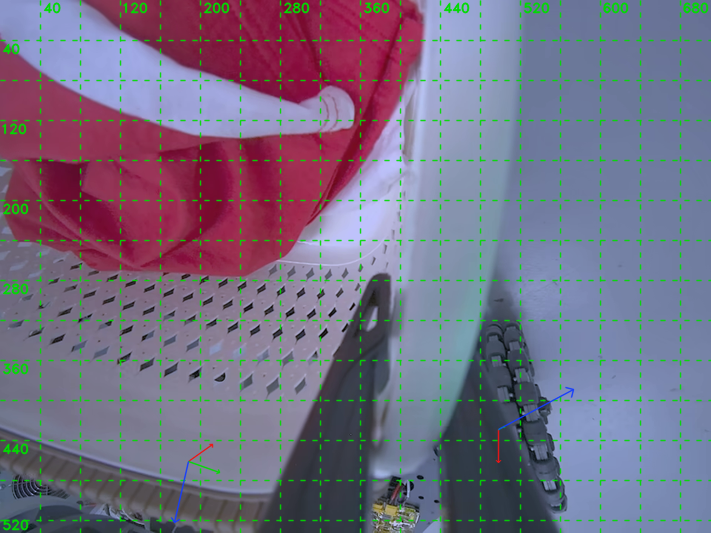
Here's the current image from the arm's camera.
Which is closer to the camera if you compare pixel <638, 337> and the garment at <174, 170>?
The garment at <174, 170>.

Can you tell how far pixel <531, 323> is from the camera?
Approximately 45.8cm.

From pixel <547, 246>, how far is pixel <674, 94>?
Approximately 19.9cm.

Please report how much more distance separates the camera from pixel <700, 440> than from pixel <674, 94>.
Approximately 14.2cm.

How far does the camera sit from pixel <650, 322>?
Approximately 41.7cm.

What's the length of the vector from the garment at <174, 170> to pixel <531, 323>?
Approximately 44.0cm.

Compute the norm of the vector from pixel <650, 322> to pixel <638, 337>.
Approximately 2.5cm.

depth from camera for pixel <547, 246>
Approximately 41.5cm.

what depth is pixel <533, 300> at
Approximately 44.5cm.

